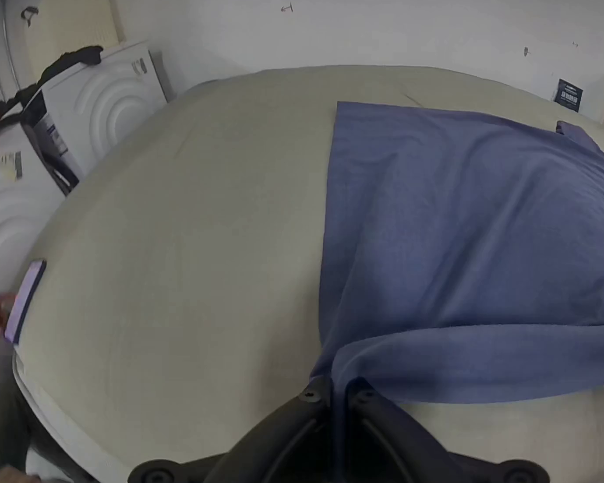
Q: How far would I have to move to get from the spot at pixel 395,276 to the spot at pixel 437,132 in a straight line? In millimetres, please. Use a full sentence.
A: In the real scene, the spot at pixel 395,276 and the spot at pixel 437,132 are separated by 247 mm, point to point.
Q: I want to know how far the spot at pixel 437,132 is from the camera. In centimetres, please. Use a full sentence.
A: The z-distance from the camera to the spot at pixel 437,132 is 29.1 cm.
